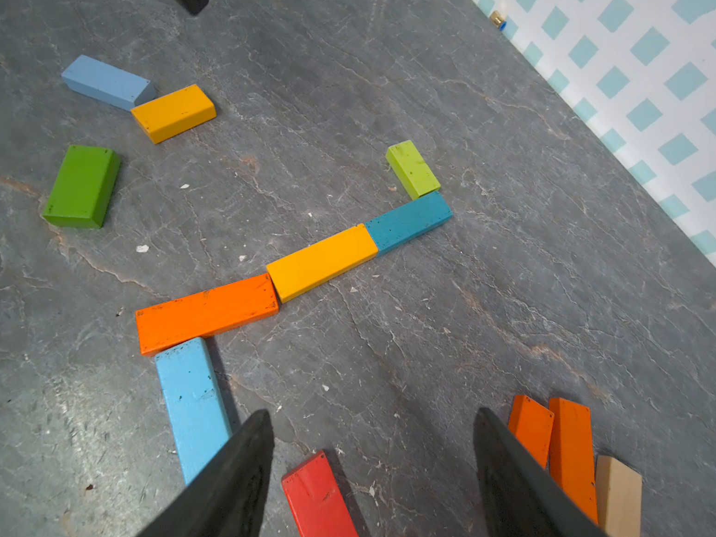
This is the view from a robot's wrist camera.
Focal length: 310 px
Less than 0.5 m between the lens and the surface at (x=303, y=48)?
Yes.
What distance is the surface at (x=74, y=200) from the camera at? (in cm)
Estimated at 23.7 cm.
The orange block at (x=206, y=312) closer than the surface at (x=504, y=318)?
Yes.
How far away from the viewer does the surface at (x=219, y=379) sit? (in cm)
Maybe 22.8 cm.
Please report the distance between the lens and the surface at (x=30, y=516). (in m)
Roughly 0.186 m from the viewpoint.
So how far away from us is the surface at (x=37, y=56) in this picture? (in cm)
The depth is 29.3 cm.
